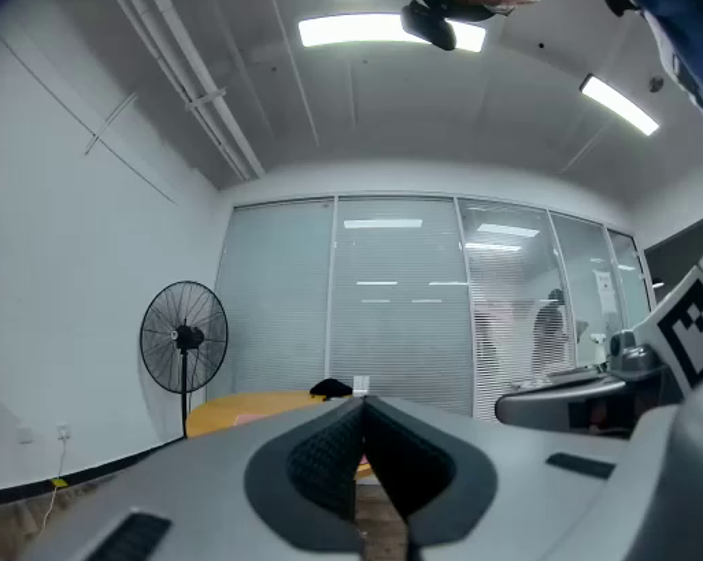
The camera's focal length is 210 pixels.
Question: Point (191, 340) — depth?
Answer: approximately 109.4 cm

Question: is the table at pixel (240, 411) nearer to camera compared to point (366, 229)
Yes or no?
Answer: yes

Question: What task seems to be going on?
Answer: No clear task is visible; the gripper is raised toward the room and doesn't appear to be holding anything.

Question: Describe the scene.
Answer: A wide-angle view looks past the dark-padded jaws of a gripper into a white-walled room with ceiling lights and exposed pipes. A black standing fan is at the left beside a yellow tabletop, and glass partitions with blinds line the back. Part of another device with a black-and-white marker is at the right edge.

Question: Does point (492, 431) lie farther from the camera than point (544, 371)? Yes or no?
Answer: no

Question: Please report the distance between the lens and point (307, 390).
Answer: approximately 123.4 cm

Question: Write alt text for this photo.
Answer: A gripper's view of a white room with a black standing fan, a yellow tabletop and glass partitions with blinds.

